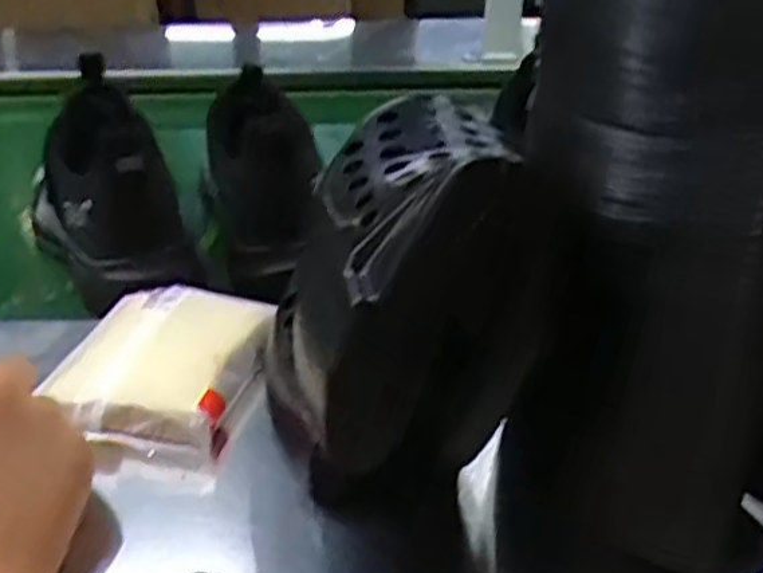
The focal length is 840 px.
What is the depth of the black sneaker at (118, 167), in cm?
53.4
